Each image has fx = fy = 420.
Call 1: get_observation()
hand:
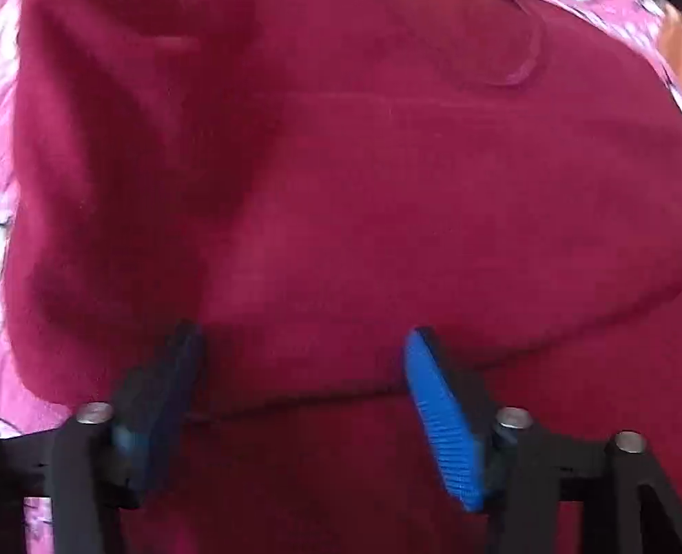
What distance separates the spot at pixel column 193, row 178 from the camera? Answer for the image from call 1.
5.1 inches.
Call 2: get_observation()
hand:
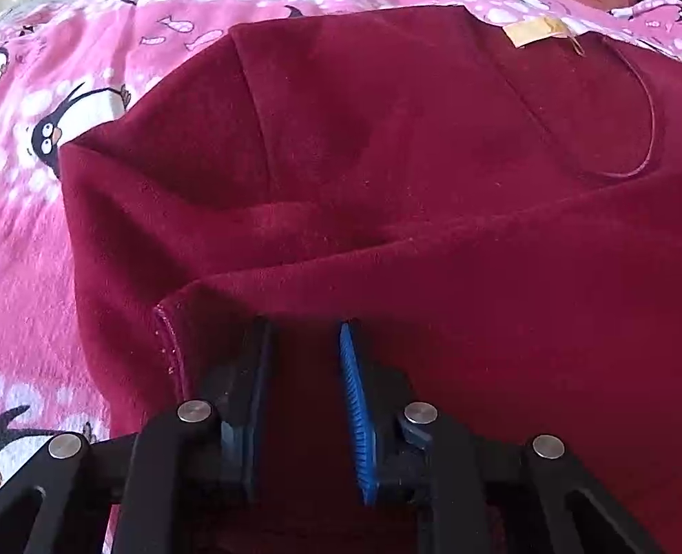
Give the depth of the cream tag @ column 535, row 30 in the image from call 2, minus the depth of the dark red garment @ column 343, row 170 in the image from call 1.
1.0 inches.
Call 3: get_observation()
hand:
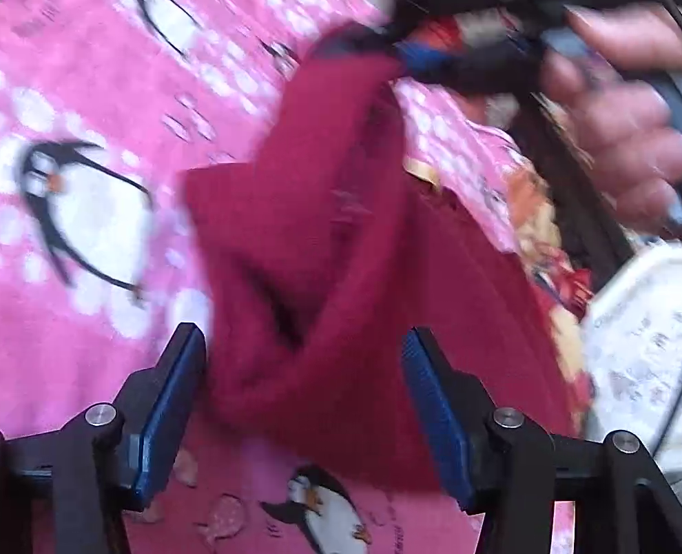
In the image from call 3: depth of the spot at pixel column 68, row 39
4.6 inches.
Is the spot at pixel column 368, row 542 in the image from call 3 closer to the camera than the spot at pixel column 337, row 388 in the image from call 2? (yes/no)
No.
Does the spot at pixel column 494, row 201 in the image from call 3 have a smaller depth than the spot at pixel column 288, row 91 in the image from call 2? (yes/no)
No.
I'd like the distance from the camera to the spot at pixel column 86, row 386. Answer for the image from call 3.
3.6 inches.
